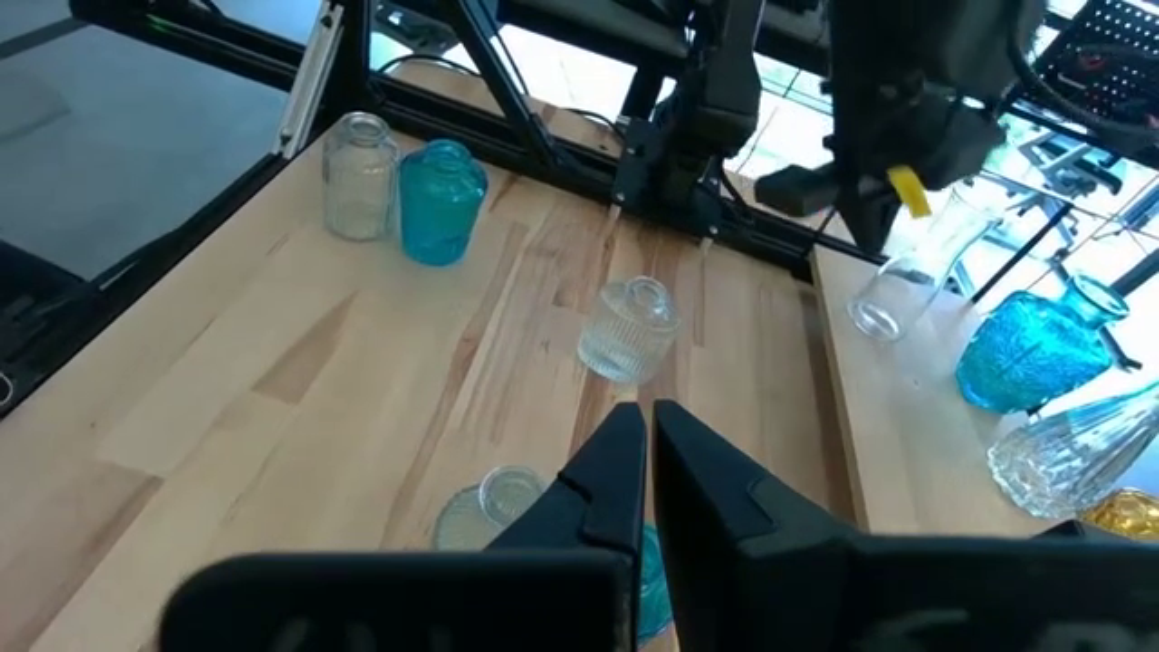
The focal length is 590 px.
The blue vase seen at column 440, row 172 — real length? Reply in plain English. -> Approximately 10.4 centimeters.
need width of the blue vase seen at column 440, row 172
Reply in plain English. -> I'd estimate 6.3 centimeters.
